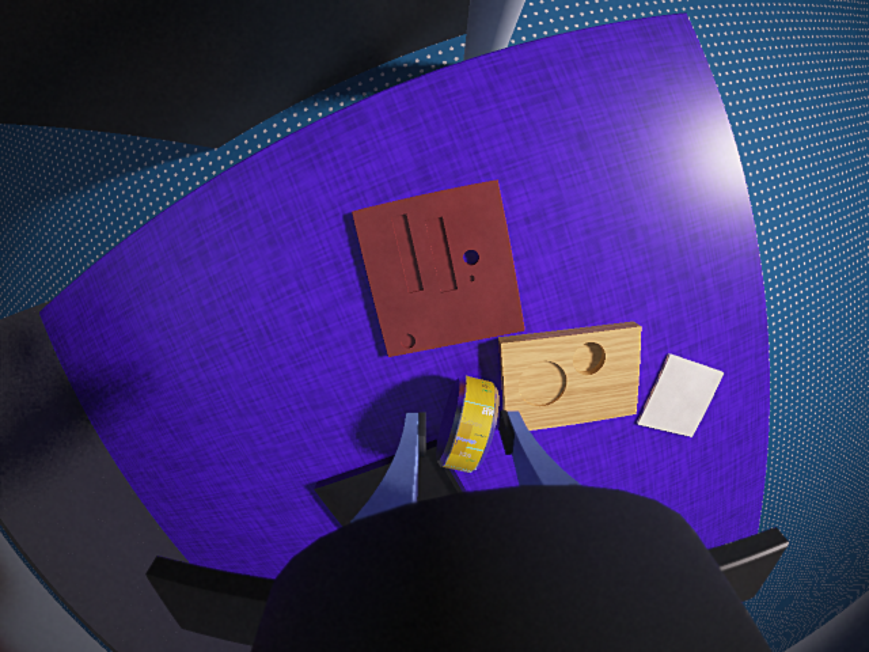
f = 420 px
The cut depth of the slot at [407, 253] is 4 millimeters.
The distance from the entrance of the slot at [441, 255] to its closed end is 3 millimeters.
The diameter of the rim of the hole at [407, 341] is 14 millimeters.
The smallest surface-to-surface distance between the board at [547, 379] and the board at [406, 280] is 4 millimeters.
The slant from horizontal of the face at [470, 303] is 0°.
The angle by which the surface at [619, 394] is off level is 0°.
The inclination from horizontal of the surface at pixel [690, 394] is 0°.
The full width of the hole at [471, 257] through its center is 14 millimeters.
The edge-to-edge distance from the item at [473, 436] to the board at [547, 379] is 10 millimeters.
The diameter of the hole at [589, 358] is 33 millimeters.
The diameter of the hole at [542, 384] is 47 millimeters.
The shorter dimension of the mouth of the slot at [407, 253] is 14 millimeters.
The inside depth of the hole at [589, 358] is 10 millimeters.
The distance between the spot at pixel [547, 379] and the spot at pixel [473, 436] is 103 millimeters.
